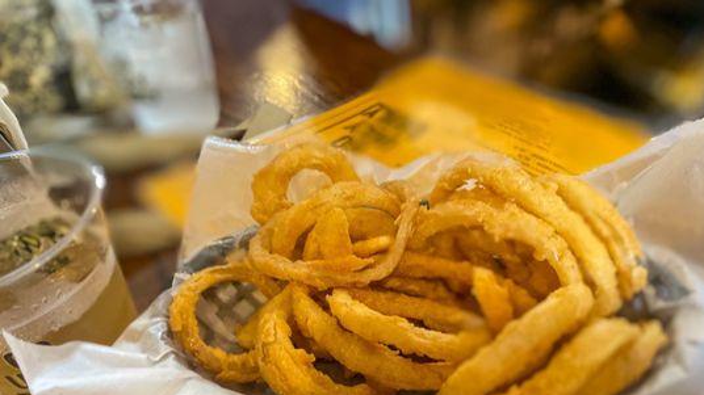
Operator: Please compare the pile of fried onion rings and the yellow menu at x=444, y=125 and say which is nearer to the camera. Answer in a sentence.
Robot: It looks like the pile of fried onion rings is nearer.
Operator: How far apart, point to point, are the pile of fried onion rings at x=430, y=301 and the yellow menu at x=444, y=125 (centimetres)? Tell me briefly.
Robot: Roughly 18.0 cm in a straight line.
